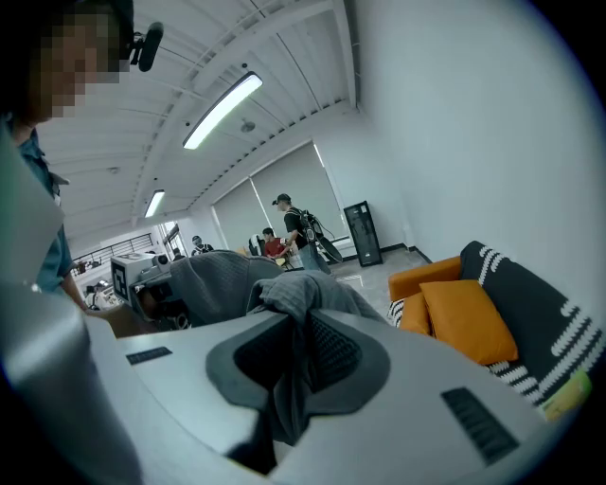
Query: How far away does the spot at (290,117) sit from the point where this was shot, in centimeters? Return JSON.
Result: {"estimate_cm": 207}
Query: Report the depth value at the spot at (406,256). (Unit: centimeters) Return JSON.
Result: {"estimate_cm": 198}
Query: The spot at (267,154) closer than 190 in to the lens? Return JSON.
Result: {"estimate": true}
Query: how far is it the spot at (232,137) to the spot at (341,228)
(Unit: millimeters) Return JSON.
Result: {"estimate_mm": 2586}
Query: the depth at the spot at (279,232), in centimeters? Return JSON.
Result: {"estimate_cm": 329}
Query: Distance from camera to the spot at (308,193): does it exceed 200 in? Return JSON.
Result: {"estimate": false}
